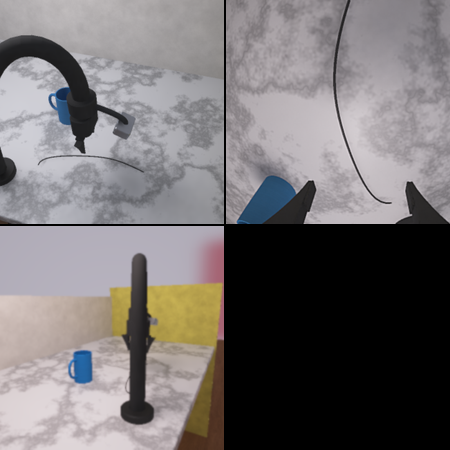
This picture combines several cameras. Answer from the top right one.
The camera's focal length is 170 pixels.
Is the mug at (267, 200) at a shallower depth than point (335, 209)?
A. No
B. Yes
B.
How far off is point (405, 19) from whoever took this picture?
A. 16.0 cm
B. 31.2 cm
A.
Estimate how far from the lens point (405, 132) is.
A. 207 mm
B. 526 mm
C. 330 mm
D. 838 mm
A.
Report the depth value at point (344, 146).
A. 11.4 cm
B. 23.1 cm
B.
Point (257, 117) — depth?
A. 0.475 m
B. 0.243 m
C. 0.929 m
B.
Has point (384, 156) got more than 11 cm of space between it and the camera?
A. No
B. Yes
B.
